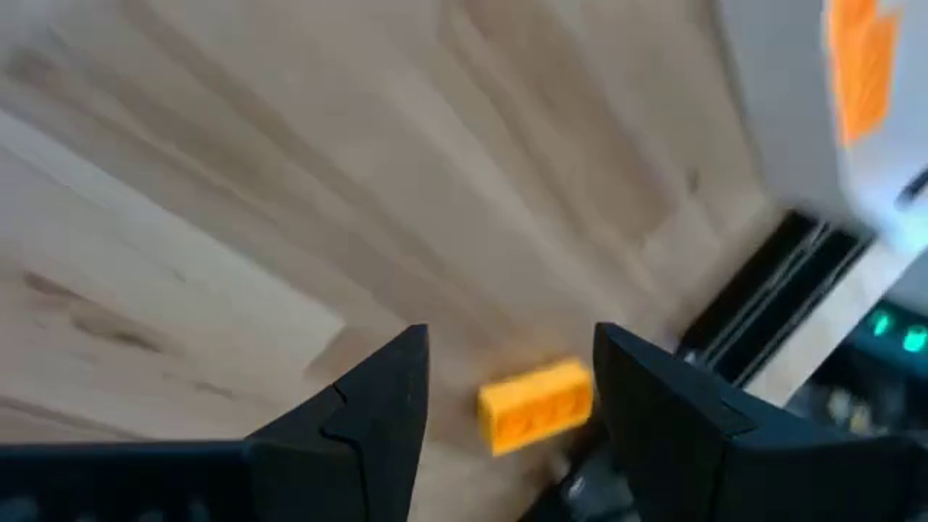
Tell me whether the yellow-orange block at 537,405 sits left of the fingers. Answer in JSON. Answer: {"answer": false}
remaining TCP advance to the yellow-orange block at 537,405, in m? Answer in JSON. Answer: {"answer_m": 0.122}
